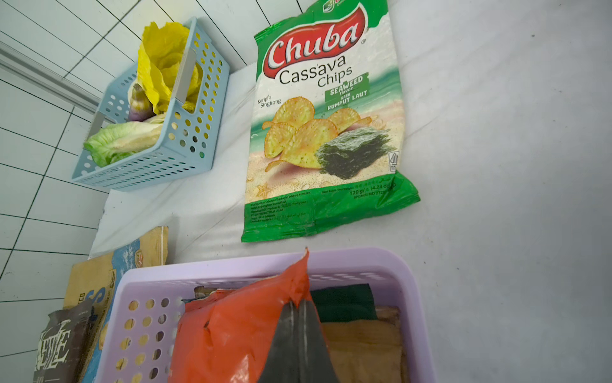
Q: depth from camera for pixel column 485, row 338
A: 13.6 centimetres
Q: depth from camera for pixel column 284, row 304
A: 9.5 centimetres
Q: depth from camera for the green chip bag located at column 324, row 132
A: 22.5 centimetres
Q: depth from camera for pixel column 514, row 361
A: 12.7 centimetres
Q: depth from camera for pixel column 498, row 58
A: 17.5 centimetres
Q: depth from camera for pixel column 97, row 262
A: 38.1 centimetres
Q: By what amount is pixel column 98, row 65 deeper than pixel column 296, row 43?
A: 13.5 centimetres
